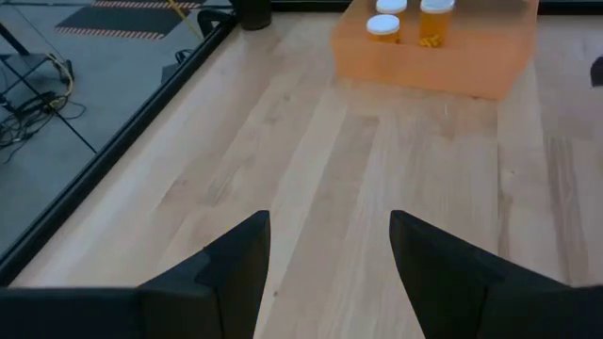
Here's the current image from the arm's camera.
Query: Which way does the orange bin at [474, 66] travel if it's shoved inward, toward the photo's middle, left or right? Answer in JSON.
Result: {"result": "left"}
Query: If the robot kept only the left half of the image, would the orange bin at [474, 66] still be visible? Answer in JSON.
Result: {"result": "no"}
